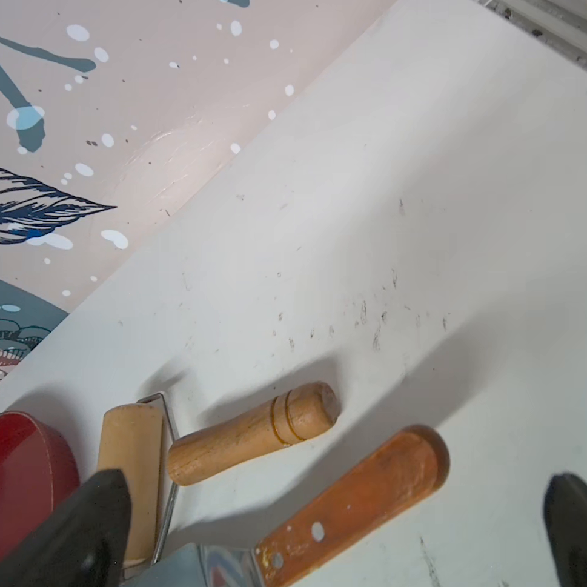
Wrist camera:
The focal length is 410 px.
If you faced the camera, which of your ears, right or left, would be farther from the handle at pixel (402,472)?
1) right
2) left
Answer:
1
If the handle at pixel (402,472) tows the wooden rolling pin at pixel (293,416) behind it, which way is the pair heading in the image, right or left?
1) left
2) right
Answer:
2
